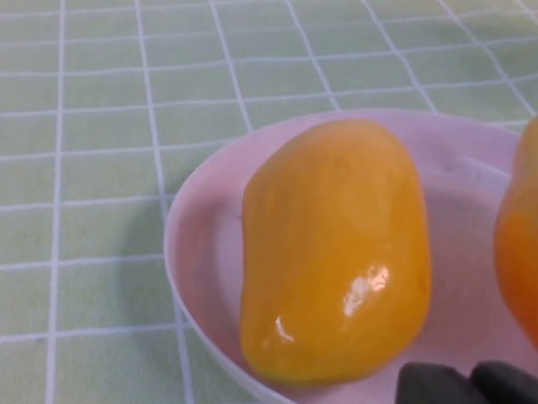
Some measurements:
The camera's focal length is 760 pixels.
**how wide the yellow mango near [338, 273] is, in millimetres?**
59

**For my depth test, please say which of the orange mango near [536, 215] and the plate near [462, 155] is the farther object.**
plate

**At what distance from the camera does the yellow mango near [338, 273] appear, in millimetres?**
228

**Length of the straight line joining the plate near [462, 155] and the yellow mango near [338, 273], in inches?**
6.1

